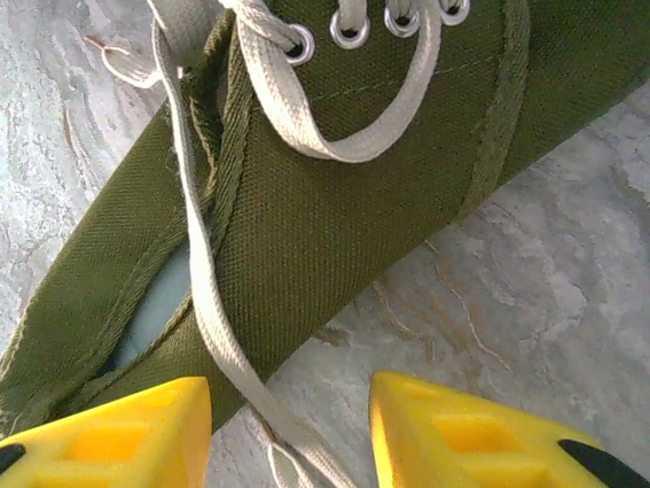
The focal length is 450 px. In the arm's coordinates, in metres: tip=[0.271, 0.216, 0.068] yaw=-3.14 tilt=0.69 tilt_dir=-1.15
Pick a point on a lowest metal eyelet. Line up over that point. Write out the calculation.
Lowest metal eyelet: pixel (299, 55)
Going straight down, the gripper lands at: (342, 363)
Gap right in the picture ≈ 0.008 m (measured in the arm's xy plane; from this camera angle, the point appears left of the landing spot)
Gap up in the picture ≈ 0.067 m
Picture right, in the arm's axes = (cos(yaw), sin(yaw)) = (cos(-3.14), sin(-3.14)) = (-1.000, -0.002)
Picture up, in the arm's axes = (-sin(yaw), cos(yaw)) = (0.002, -1.000)
Move = gap right × picture right + gap up × picture up = 0.008 × (-1.000, -0.002) + 0.067 × (0.002, -1.000) = (-0.008, -0.067) m
Goal = tip + move = (0.271, 0.216) + (-0.008, -0.067) = (0.263, 0.149) m
Length of the move = √((-0.008)² + (-0.067)²) = 0.067 m
Already lined up (within 0.02 m)? 0.067 ≥ 0.02, so no
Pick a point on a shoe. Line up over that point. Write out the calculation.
Shoe: pixel (549, 46)
Going straight down, the gripper lands at: (342, 363)
Gap right in the picture ≈ 0.058 m
Gap up in the picture ≈ 0.072 m
Picture right, in the arm's axes = (cos(yaw), sin(yaw)) = (cos(-3.14), sin(-3.14)) = (-1.000, -0.002)
Picture up, in the arm's axes = (-sin(yaw), cos(yaw)) = (0.002, -1.000)
Move = gap right × picture right + gap up × picture up = 0.058 × (-1.000, -0.002) + 0.072 × (0.002, -1.000) = (-0.058, -0.072) m
Goal = tip + move = (0.271, 0.216) + (-0.058, -0.072) = (0.213, 0.144) m
Length of the move = √((-0.058)² + (-0.072)²) = 0.092 m
Already lined up (within 0.02 m)? 0.092 ≥ 0.02, so no
